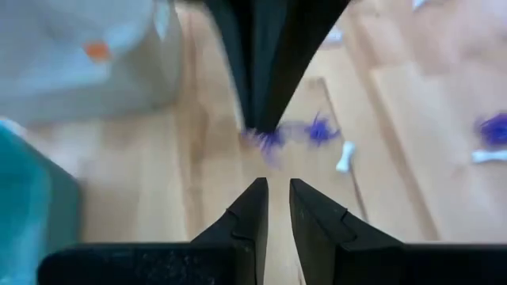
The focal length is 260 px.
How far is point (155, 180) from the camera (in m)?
0.217
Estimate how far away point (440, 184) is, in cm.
19.0
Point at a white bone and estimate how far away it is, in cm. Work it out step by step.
Pixel: (349, 147)
Endpoints: (341, 172), (350, 141)
Span in the image = sqrt((350 - 341)^2 + (172 - 141)^2) = 32 px
Real span: about 2.7 cm
Depth = focal length * real span / span in the image = 260 * 2.7 / 32 = 21.9 cm
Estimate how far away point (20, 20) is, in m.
0.277
